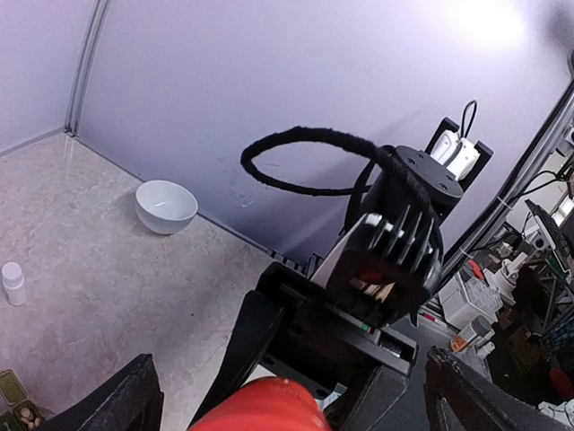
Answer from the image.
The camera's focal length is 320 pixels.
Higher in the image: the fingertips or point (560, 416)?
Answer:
The fingertips
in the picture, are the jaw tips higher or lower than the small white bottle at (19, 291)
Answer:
Lower
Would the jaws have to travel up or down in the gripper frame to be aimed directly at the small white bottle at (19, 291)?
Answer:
Down
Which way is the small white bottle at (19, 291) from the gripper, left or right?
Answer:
Left
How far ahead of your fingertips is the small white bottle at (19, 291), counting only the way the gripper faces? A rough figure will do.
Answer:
Around 7 inches
